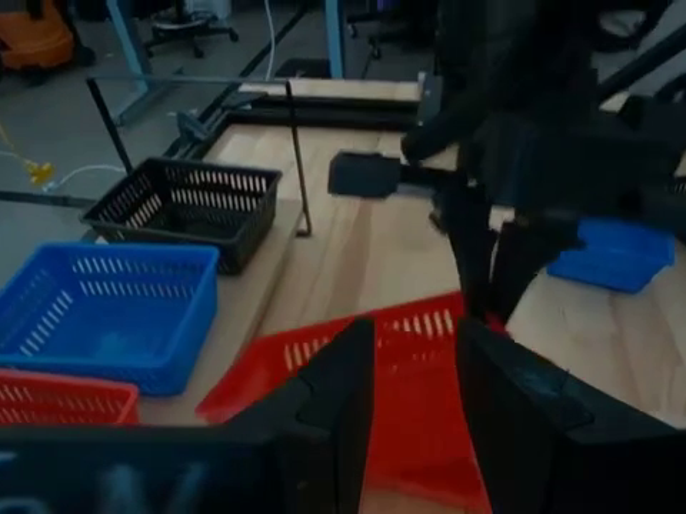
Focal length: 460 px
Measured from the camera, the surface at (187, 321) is 0.343 metres away.
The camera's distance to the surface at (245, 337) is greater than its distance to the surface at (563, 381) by 0.329 metres.
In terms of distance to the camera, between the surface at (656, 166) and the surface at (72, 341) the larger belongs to the surface at (72, 341).
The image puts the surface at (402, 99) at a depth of 0.791 metres.
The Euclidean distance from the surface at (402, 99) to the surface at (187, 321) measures 0.590 metres.
